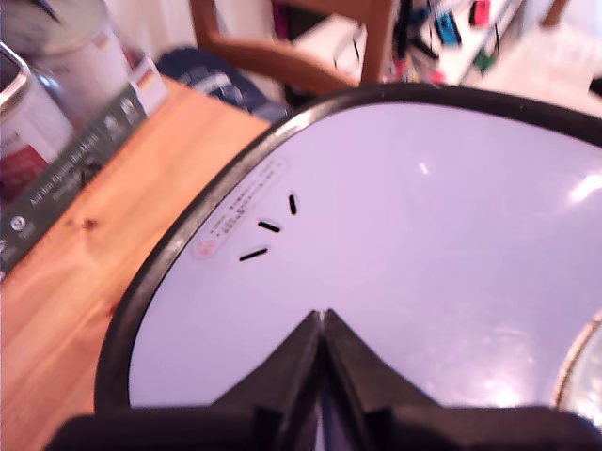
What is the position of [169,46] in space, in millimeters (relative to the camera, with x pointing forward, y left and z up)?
(764, 240, 318)

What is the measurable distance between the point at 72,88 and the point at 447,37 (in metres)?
0.90

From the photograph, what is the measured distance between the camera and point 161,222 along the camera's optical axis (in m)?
0.43

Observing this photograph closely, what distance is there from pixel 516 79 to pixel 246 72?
588 millimetres

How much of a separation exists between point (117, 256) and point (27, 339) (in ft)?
0.33

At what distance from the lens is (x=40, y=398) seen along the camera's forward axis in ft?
1.14

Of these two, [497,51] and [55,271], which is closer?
[55,271]

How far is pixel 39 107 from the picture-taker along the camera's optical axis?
1.236ft

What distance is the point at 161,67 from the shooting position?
0.64m

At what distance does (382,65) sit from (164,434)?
0.63 m

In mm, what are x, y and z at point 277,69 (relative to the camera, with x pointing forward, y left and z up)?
(717, 46, 262)

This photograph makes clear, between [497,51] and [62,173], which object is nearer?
[62,173]

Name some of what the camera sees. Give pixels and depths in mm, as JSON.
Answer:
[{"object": "dark box", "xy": [71, 164], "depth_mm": 423}]

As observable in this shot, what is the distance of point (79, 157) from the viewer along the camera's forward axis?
1.407ft

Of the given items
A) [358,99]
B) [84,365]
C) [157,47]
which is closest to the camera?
[358,99]

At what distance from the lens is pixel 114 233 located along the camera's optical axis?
0.42 meters

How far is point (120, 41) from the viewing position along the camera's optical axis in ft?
1.42

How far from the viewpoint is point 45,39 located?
0.39 metres
